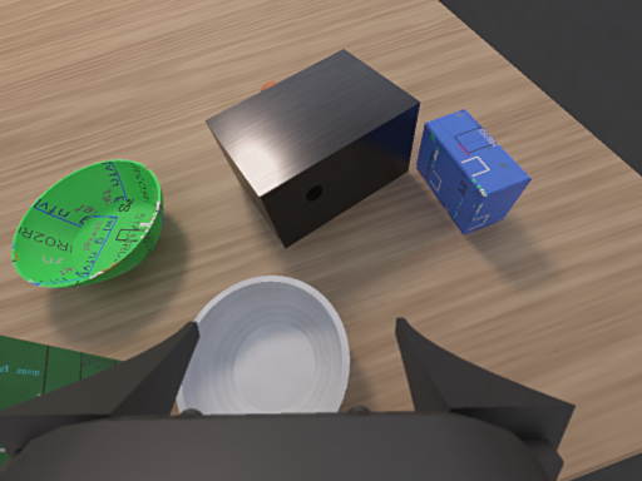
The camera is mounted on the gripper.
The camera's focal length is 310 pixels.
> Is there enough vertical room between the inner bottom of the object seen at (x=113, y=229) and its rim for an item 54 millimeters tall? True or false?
false
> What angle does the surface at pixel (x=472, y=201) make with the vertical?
0 deg
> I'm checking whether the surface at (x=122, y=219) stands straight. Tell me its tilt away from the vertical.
90 deg
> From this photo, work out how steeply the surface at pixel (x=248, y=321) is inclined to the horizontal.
35 deg
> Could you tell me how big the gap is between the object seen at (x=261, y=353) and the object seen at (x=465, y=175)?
95 millimeters
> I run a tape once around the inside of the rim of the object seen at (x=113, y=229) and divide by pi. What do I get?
95 millimeters
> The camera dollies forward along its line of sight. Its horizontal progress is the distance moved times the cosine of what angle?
60 deg
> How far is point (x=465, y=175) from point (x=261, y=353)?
149 millimeters
